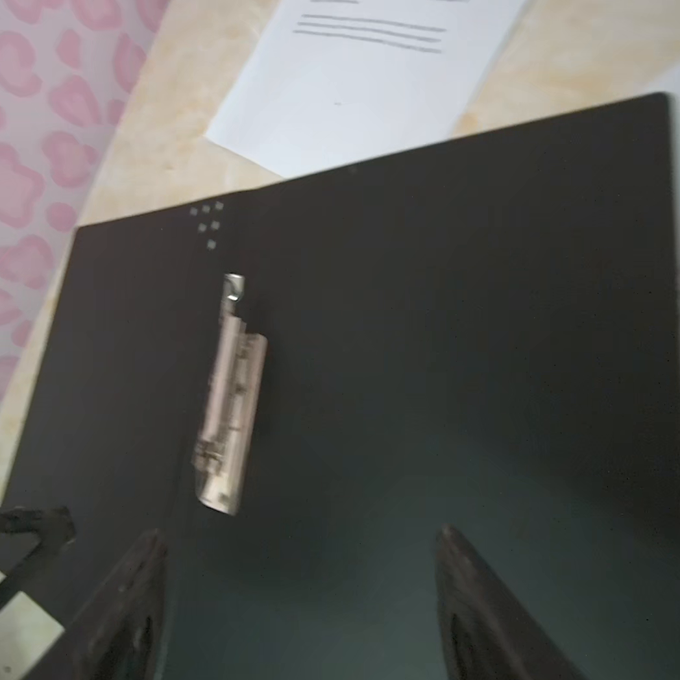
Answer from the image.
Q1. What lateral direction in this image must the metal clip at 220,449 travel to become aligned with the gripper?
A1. right

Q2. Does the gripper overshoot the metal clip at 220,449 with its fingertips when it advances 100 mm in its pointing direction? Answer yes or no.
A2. no

